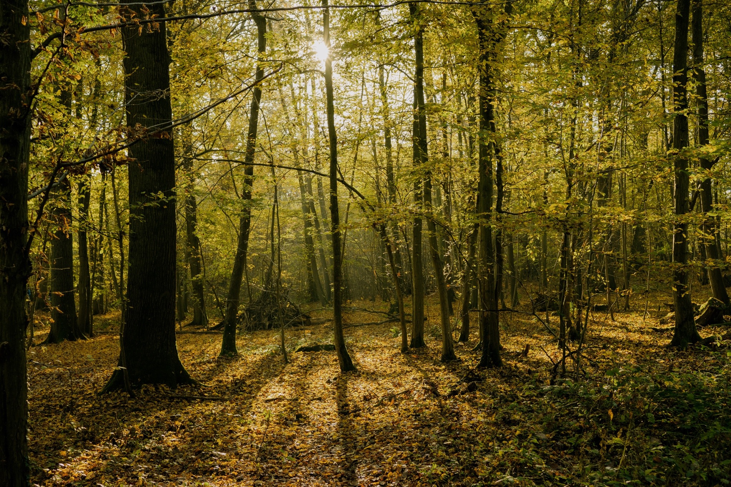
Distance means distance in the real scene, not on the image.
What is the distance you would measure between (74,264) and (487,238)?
65.9 ft

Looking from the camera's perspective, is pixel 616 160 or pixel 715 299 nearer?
pixel 616 160

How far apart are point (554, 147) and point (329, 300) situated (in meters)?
18.1

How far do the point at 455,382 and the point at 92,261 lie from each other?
1478 centimetres

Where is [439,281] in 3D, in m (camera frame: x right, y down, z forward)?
(1.69, 0.87, 9.65)

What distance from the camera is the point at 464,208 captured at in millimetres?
11070

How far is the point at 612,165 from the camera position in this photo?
22.5 ft

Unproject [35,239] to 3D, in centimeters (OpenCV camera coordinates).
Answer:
(-947, -11, 1212)

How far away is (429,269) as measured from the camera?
3030 centimetres

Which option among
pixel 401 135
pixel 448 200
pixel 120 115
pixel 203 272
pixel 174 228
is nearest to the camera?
pixel 174 228

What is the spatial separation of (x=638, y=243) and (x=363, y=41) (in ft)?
66.8

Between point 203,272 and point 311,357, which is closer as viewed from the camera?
point 311,357

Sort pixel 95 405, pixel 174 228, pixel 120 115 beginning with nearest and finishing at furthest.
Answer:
pixel 95 405
pixel 174 228
pixel 120 115

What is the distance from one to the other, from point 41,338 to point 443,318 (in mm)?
13631

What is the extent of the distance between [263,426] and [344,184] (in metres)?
5.56

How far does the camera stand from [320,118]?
12211 millimetres

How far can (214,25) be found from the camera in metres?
13.3

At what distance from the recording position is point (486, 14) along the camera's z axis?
24.3 feet

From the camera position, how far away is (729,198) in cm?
1712

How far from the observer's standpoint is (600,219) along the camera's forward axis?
19.6ft

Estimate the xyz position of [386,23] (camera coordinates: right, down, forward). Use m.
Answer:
(0.45, -4.67, 8.95)

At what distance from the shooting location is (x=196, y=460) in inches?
188

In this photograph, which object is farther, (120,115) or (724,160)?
(724,160)
